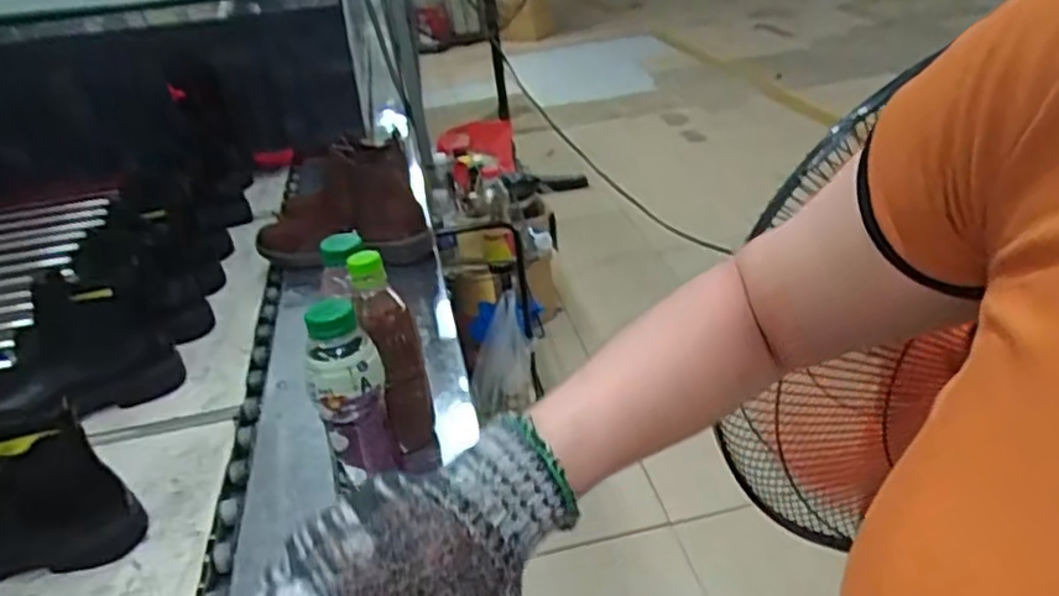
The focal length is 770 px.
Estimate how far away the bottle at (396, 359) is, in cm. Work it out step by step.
Edges: (364, 249), (432, 469)
Real size: about 21.9 cm
Apparent size = sqrt((432 - 364)^2 + (469 - 249)^2) = 230 px
Distance from the camera = focal length * real size / apparent size = 770 * 21.9 / 230 = 73.3 cm
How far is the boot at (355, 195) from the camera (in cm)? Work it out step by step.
Edges: (255, 239), (432, 239)
Real size: about 26.9 cm
Apparent size = 432 - 255 = 177 px
Distance from the camera = focal length * real size / apparent size = 770 * 26.9 / 177 = 117.0 cm
